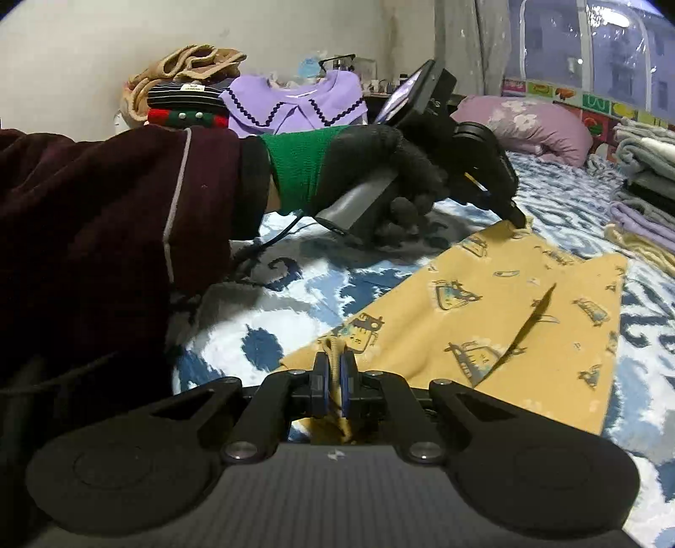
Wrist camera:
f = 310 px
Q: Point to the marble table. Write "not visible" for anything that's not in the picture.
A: not visible
Q: How far is the yellow printed trousers at x=498, y=321 located from the spot at x=382, y=389 (centimeters)? Digits only. Write "not visible" for anything that's not in the picture.
A: 12
Q: Which of these is closer to the viewer: the spot at x=148, y=160 or the blue patterned bedspread at x=295, y=304? Write "not visible" for anything that's not in the picture.
A: spot at x=148, y=160
Q: For the spot at x=526, y=240 and the spot at x=181, y=123, which is farther from the camera?
A: spot at x=181, y=123
